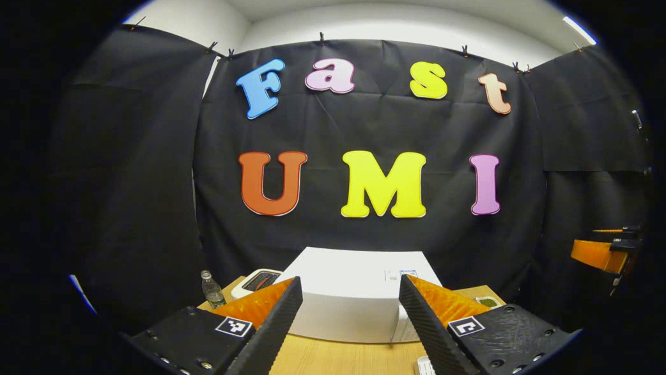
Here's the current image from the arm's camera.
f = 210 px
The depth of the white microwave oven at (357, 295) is 36.3 cm.
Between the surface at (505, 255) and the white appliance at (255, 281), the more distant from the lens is the surface at (505, 255).
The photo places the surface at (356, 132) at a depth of 78.6 cm.
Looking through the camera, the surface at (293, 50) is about 80.4 cm away.
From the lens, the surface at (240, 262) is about 82.5 cm away.
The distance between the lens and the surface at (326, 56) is 79.2 cm.
